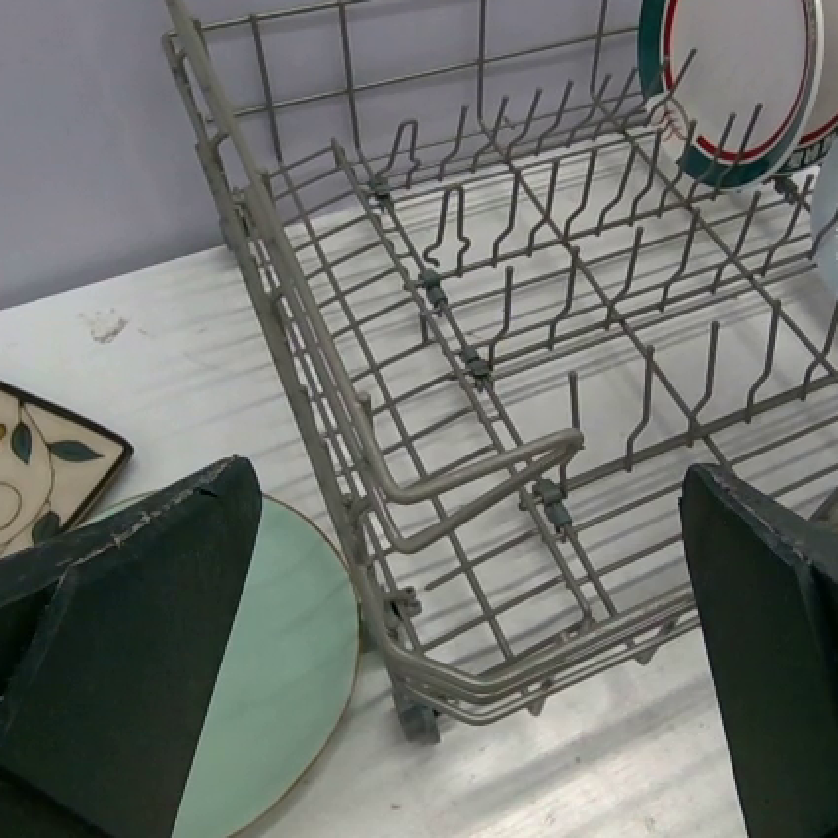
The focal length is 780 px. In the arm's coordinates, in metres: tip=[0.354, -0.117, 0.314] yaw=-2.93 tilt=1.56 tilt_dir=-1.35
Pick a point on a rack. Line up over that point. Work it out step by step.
Rack: at (519, 320)
Spot straight below the gripper: (461, 804)
Gap right in the picture: about 0.030 m
Gap up in the picture: about 0.316 m
Picture right, in the arm's axes = (cos(yaw), sin(yaw)) = (cos(-2.93), sin(-2.93)) = (-0.978, -0.210)
Picture up, in the arm's axes = (-sin(yaw), cos(yaw)) = (0.210, -0.978)
Move = gap right * picture right + gap up * picture up = 0.030 * (-0.978, -0.210) + 0.316 * (0.210, -0.978) = (0.037, -0.315) m
New position = tip + move = (0.354, -0.117) + (0.037, -0.315) = (0.391, -0.432) m
Distance to move = sqrt(0.037^2 + (-0.315)^2) = 0.317 m
Lined up already (within 0.02 m)? 0.317 >= 0.02, so no
